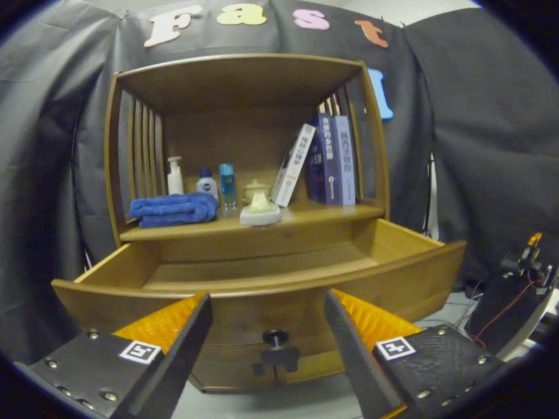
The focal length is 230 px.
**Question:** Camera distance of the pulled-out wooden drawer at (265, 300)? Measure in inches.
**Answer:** 6.7 inches

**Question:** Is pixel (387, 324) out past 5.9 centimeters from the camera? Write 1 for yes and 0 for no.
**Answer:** 1

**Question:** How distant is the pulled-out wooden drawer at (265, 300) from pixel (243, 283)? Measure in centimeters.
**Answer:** 24.5 centimeters

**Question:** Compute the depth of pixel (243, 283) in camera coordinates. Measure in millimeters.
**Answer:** 399 millimeters

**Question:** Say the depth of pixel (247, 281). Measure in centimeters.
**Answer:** 40.7 centimeters

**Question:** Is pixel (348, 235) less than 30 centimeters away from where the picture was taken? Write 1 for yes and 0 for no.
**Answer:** 0

